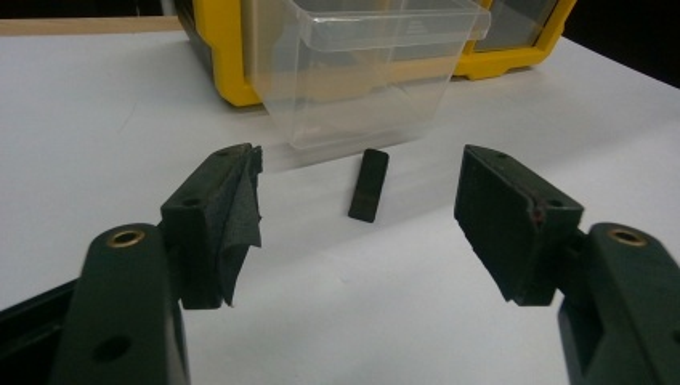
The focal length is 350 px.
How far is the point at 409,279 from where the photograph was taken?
0.600 ft

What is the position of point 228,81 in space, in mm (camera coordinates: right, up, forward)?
(-78, 78, 242)

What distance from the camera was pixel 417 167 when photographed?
255 millimetres

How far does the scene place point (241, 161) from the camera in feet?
0.329

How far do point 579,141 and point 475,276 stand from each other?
21.8 centimetres

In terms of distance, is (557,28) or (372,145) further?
(557,28)

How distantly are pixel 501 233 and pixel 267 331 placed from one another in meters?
0.109

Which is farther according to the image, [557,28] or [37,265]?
[557,28]

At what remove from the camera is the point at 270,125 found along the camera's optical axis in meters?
0.263

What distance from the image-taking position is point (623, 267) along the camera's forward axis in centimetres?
6.3

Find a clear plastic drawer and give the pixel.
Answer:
[364,68]

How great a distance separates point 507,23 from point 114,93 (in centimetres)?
37.7

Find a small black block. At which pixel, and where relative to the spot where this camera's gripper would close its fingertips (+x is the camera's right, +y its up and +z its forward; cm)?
[369,185], offset (1.4, 0.0, 11.5)

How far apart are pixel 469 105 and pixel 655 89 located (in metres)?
0.312

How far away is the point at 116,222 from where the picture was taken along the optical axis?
18.1cm

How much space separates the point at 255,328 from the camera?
0.153 meters

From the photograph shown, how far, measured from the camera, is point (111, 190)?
19.6 cm

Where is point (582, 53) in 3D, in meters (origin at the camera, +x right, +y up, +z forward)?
(0.360, 0.207, 0.513)

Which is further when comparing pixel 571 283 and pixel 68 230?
pixel 68 230
